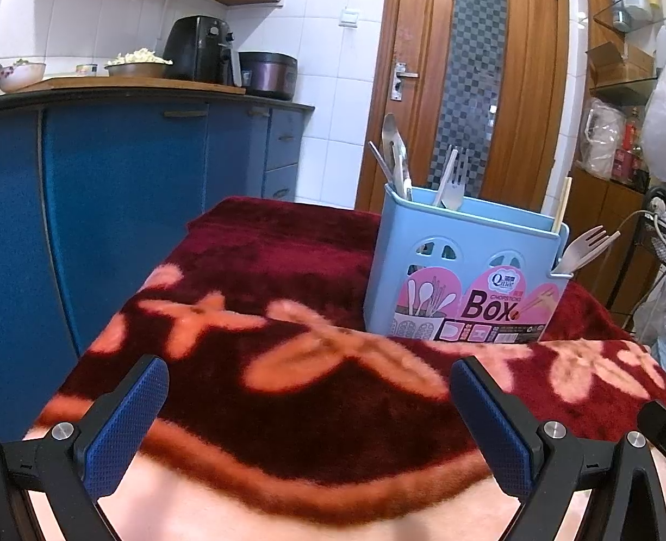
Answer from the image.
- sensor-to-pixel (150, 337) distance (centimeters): 21.0
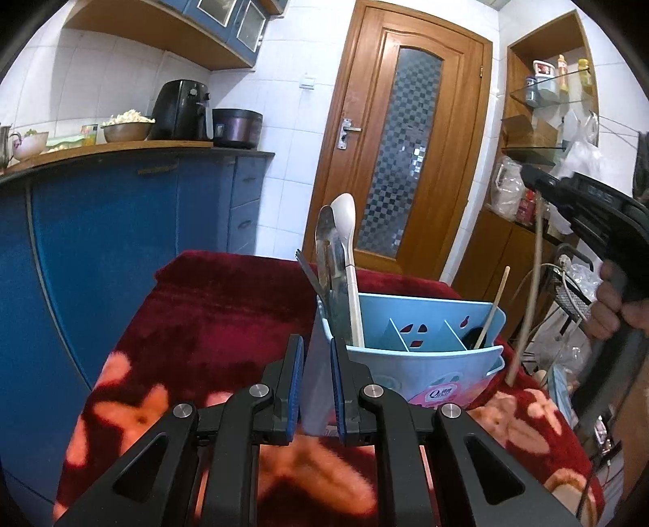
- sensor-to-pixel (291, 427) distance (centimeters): 6.7
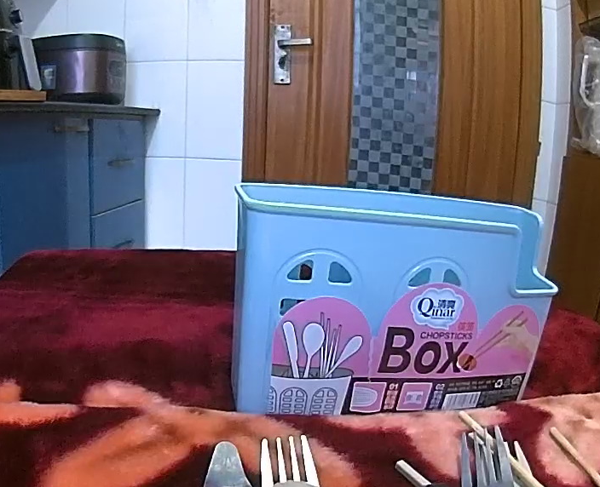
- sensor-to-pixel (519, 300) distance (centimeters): 28.3
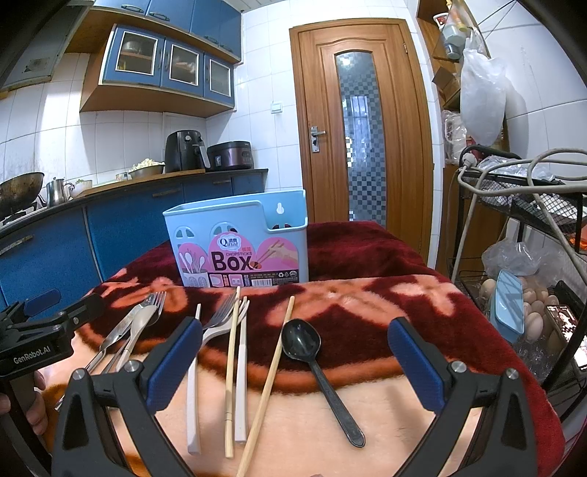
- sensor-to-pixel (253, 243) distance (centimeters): 26.6
